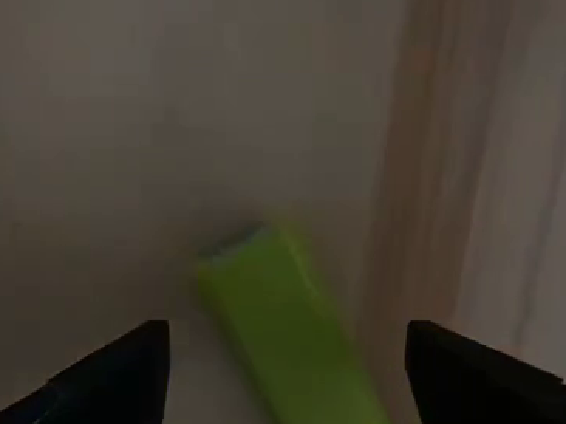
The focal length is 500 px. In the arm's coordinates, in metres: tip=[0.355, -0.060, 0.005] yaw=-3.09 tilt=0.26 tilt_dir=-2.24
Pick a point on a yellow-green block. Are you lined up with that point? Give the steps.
Yellow-green block: at (305, 369)
Where the gripper would land: (291, 340)
Offset right in the picture ≈ 0.003 m
Offset up in the picture ≈ -0.007 m
Picture right, in the arm's axes = (cos(yaw), sin(yaw)) = (cos(-3.09), sin(-3.09)) = (-0.999, -0.052)
Picture up, in the arm's axes = (-sin(yaw), cos(yaw)) = (0.052, -0.999)
Move = offset right × picture right + offset up × picture up = 0.003 × (-0.999, -0.052) + (-0.007) × (0.052, -0.999) = (-0.003, 0.007) m
Target = tip + move = (0.355, -0.060) + (-0.003, 0.007) = (0.352, -0.053) m
Distance to move = √((-0.003)² + 0.007²) = 0.008 m
Lined up (within 0.02 m)? 0.008 < 0.02, so yes
